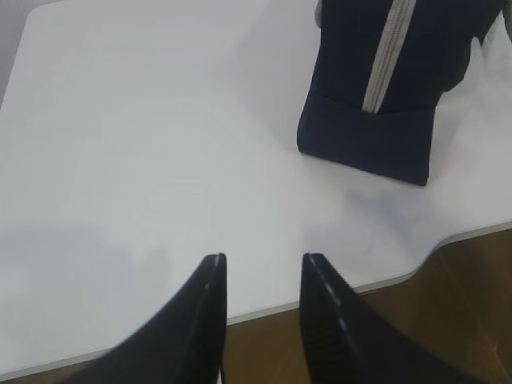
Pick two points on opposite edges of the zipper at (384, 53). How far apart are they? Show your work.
Actual size ≈ 1.6 cm
Edge pixels: (377, 51), (397, 58)
Size in pixels = sqrt((397 - 377)^2 + (58 - 51)^2) = 21 px
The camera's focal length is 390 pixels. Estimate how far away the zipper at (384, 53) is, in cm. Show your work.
Distance from the camera = focal length * actual size / size in pixels = 390 * 1.6 / 21 = 29.7 cm
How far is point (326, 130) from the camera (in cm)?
39.0
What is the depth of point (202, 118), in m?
0.49
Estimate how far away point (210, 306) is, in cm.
9.1
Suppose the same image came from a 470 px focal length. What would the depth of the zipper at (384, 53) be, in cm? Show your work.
Distance from the camera = focal length * actual size / size in pixels = 470 * 1.6 / 21 = 35.8 cm
